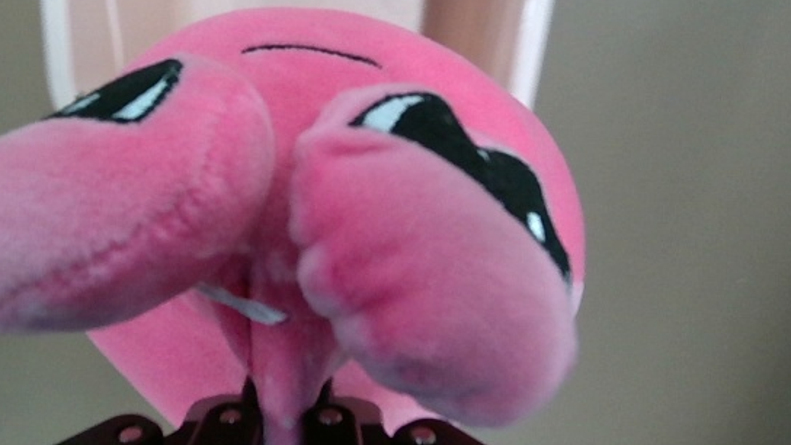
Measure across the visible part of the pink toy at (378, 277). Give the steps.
True size ≈ 9.4 cm
Opposite edges: (59, 111), (565, 375)
Size in pixels = √((565 − 59)² + (375 − 111)²) = 571 px
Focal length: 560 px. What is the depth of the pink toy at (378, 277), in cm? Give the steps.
Distance from the camera = focal length × true size ÷ size in pixels = 560 × 9.4 ÷ 571 = 9.2 cm
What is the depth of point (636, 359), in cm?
46.7
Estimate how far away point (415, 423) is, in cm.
11.3
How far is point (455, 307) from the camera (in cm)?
8.5
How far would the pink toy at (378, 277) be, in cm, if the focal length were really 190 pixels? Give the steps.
Distance from the camera = focal length × true size ÷ size in pixels = 190 × 9.4 ÷ 571 = 3.1 cm
